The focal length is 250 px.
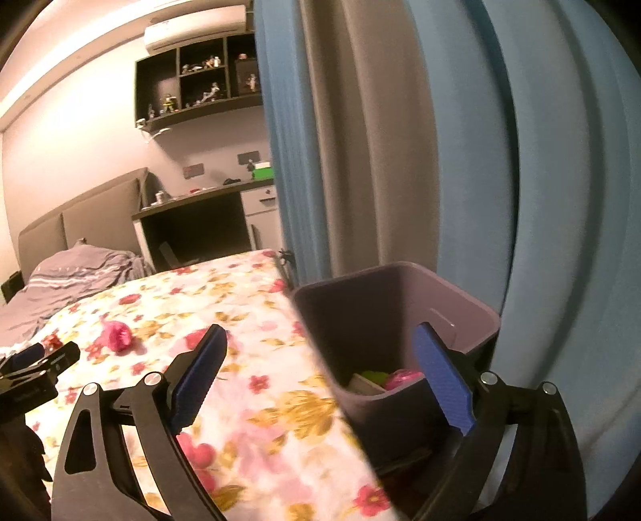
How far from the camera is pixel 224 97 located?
1405 mm

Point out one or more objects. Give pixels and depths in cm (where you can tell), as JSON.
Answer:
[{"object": "pink wad", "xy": [403, 377]}, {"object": "pale cup", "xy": [363, 386], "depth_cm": 36.4}, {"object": "bin", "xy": [393, 289], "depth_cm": 43.8}]

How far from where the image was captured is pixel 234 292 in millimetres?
487

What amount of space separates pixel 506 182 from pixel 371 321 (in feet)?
1.07

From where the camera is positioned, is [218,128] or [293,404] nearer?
[293,404]

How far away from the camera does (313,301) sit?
0.39 m

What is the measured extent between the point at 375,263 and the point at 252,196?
1083mm

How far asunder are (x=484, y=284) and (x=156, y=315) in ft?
1.91

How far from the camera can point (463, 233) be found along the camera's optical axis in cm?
29.5

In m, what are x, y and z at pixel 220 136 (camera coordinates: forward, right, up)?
(1.676, -0.777, 0.997)

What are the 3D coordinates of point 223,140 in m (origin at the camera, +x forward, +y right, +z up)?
(1.693, -0.758, 0.966)

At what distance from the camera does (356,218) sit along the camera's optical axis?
0.49m

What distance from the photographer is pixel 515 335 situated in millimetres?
205

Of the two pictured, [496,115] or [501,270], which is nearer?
[496,115]

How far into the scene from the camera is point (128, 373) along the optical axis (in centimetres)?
27.0

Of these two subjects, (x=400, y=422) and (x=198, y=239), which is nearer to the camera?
(x=400, y=422)

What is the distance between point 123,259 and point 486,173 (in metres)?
1.79

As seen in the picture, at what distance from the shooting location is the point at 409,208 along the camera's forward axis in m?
0.39
